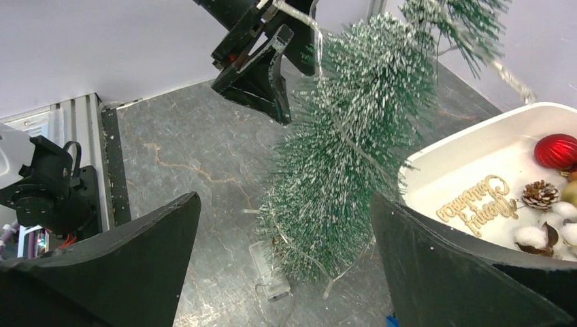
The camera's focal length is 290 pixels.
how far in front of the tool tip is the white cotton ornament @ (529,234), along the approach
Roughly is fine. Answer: 0.10 m.
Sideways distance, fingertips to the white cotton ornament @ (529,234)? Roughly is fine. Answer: Right: 0.33 m.
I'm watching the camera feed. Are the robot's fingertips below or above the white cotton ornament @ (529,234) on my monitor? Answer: Above.
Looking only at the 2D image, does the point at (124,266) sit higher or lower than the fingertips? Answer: Lower.
